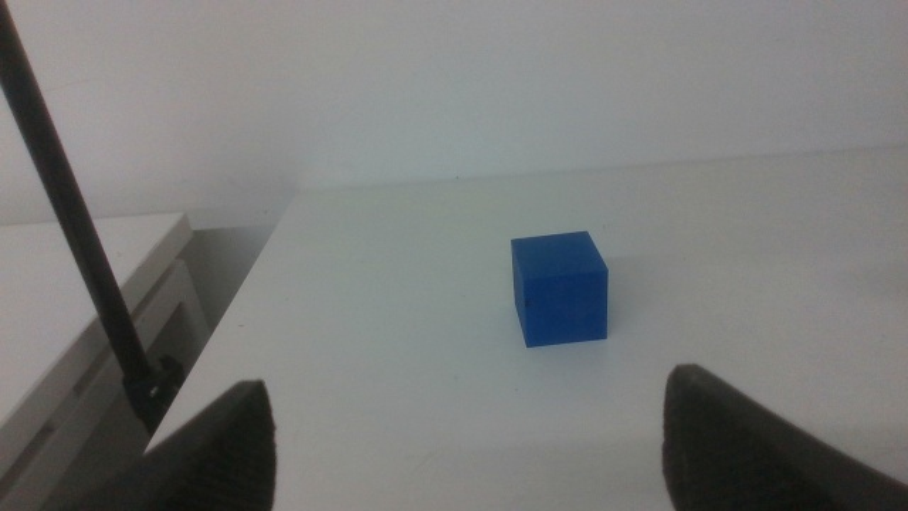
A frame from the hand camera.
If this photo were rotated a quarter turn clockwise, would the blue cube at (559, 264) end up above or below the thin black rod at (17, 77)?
Below.

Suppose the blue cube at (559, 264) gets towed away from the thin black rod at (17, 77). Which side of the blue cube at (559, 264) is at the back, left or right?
Left.

